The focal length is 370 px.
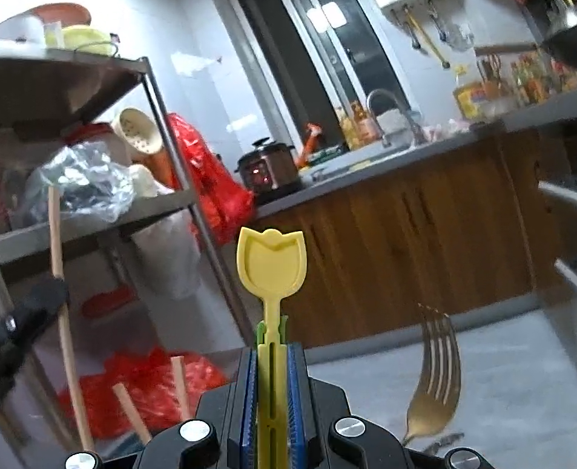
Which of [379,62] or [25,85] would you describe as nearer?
[25,85]

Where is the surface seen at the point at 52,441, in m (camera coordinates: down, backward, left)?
(0.405, -0.550, 0.471)

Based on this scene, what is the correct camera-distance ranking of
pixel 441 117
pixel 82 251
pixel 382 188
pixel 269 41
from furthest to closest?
pixel 269 41
pixel 441 117
pixel 382 188
pixel 82 251

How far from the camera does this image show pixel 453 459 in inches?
2.47

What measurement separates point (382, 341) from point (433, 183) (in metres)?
0.706

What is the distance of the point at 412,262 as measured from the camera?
1.436 m

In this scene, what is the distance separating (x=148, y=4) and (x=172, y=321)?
1628 millimetres

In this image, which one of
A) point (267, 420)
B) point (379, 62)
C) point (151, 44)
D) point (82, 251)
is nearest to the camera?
point (267, 420)

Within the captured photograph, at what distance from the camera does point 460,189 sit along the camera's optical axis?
1.315 m

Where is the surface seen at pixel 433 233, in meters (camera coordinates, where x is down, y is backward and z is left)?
(-0.012, -1.384, -0.567)

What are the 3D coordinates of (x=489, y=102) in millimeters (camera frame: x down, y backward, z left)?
(-626, -1473, -927)

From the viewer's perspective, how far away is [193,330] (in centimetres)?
124.3

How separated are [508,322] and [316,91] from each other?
5.240ft

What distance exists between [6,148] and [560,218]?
131.0cm

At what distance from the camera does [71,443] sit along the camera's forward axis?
403 millimetres

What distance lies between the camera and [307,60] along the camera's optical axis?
206.2 cm

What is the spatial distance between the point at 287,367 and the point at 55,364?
0.894 m

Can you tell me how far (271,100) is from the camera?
2.131 meters

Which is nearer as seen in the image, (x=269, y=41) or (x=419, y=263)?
(x=419, y=263)

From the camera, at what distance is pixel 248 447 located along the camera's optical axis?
0.071 meters

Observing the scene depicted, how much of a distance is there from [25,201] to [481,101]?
177.5 centimetres

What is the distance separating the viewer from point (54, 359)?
0.743 metres

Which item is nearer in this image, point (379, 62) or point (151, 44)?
point (151, 44)
